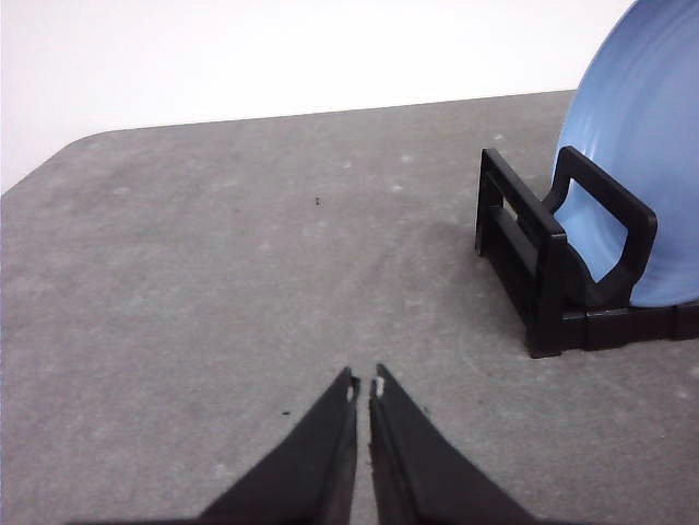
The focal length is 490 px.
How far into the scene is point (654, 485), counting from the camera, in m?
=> roughly 0.213 m
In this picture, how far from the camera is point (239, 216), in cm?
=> roughly 45.7 cm
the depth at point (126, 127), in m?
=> roughly 0.708 m
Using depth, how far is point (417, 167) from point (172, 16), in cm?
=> roughly 38.9 cm
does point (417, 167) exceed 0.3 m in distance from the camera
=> yes
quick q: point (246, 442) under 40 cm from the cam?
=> yes
